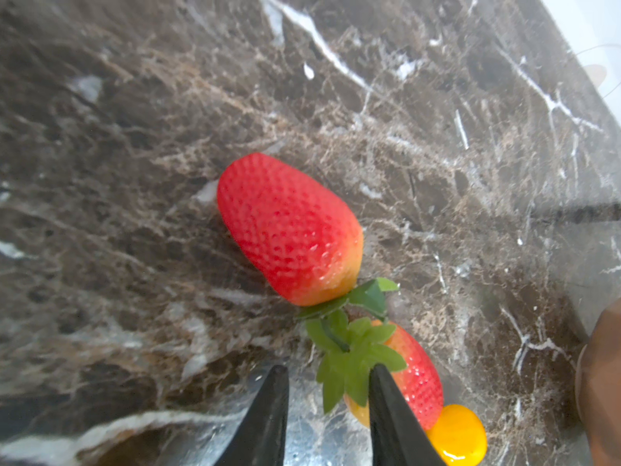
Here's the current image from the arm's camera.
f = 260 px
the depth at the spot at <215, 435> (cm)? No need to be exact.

10

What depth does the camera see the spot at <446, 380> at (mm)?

156

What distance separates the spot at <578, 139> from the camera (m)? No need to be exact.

0.27

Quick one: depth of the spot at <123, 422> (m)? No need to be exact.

0.09

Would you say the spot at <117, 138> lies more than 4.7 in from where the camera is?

No

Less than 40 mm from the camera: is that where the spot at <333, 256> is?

No

